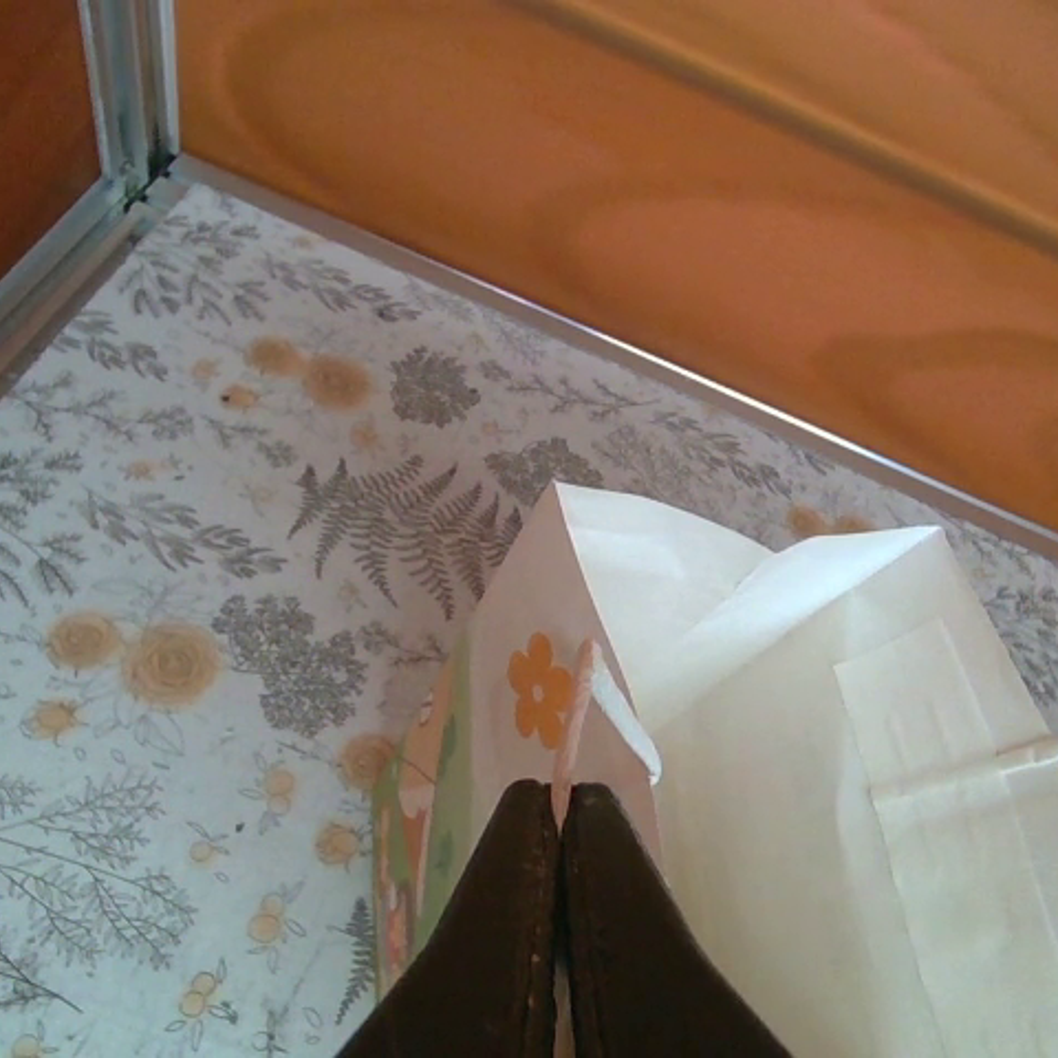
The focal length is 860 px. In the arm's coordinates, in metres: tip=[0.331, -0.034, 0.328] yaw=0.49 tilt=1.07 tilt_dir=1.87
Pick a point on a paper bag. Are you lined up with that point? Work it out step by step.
Paper bag: at (825, 772)
Going straight down, the gripper lands at: (304, 1009)
Error right in the image ≈ 0.122 m
Error up in the image ≈ 0.050 m
Image right, in the arm's axes = (cos(yaw), sin(yaw)) = (cos(0.49), sin(0.49)) = (0.882, 0.471)
Image up, in the arm's axes = (-sin(yaw), cos(yaw)) = (-0.471, 0.882)
Move = error right × image right + error up × image up = 0.122 × (0.882, 0.471) + 0.050 × (-0.471, 0.882) = (0.084, 0.102) m
Target = tip + move = (0.331, -0.034) + (0.084, 0.102) = (0.415, 0.068) m
Length of the move = √(0.084² + 0.102²) = 0.132 m
Lined up (within 0.02 m)? 0.132 ≥ 0.02, so no
